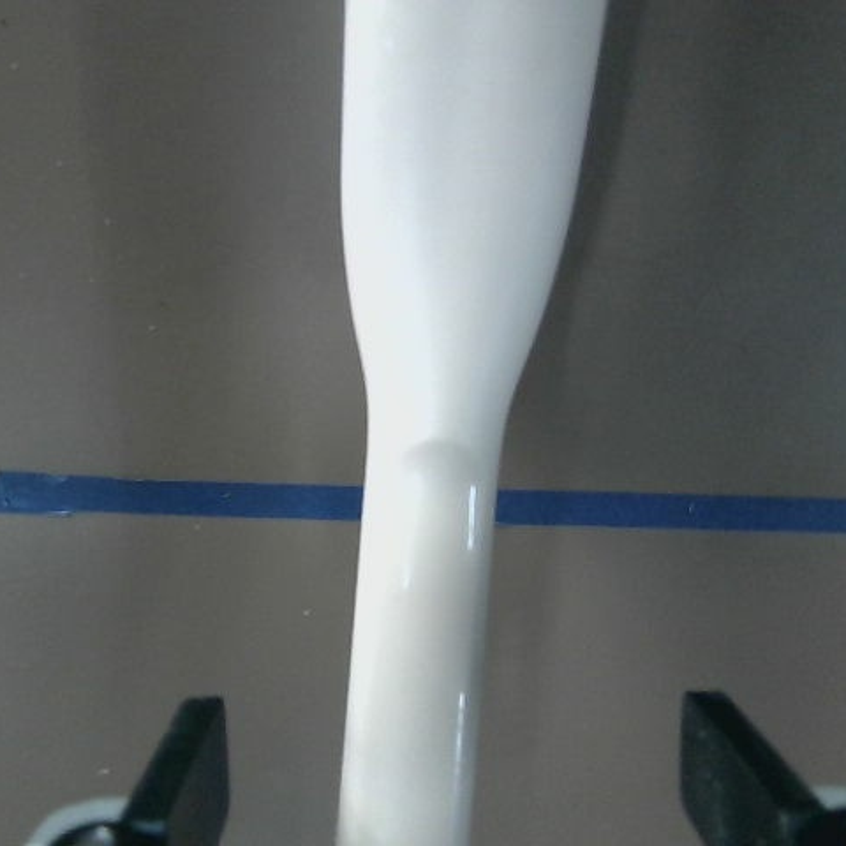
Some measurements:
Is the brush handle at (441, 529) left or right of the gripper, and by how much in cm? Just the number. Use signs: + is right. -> -0.3
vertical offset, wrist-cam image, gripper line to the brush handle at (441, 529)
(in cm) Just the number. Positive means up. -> +4.3
